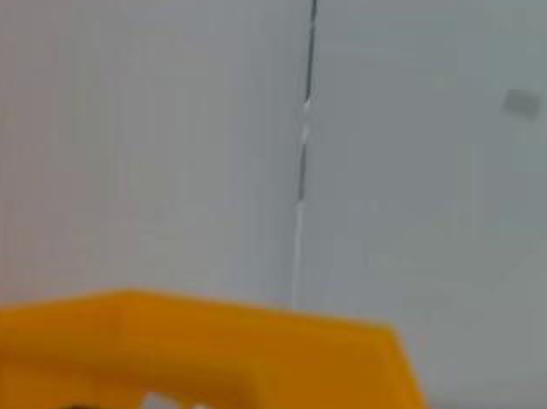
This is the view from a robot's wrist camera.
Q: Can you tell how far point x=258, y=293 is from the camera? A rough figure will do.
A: About 91 cm.
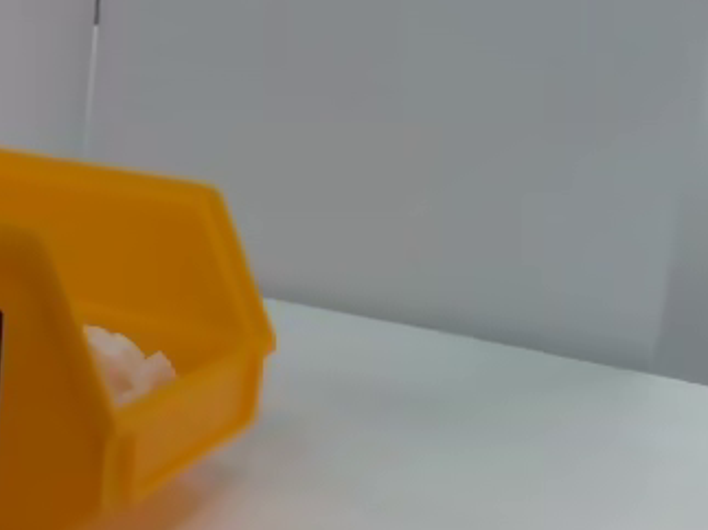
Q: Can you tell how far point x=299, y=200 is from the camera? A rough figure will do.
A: About 90 cm.
